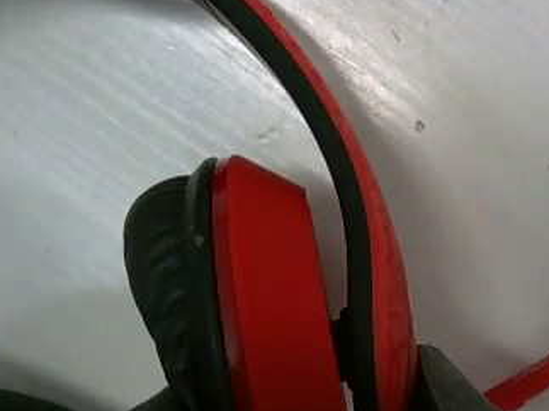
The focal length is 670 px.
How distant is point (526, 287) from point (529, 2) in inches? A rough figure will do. 3 in
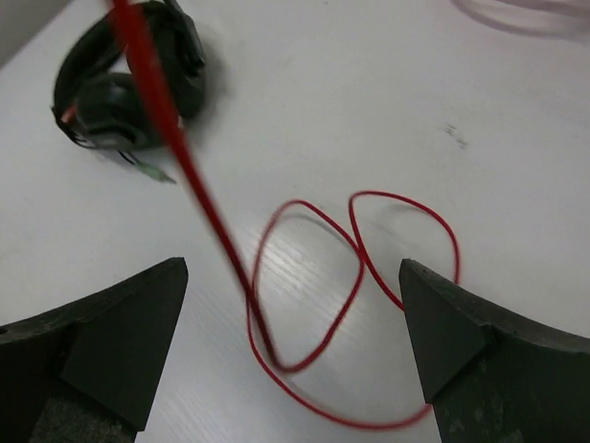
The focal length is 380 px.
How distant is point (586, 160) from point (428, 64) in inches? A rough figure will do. 6 in
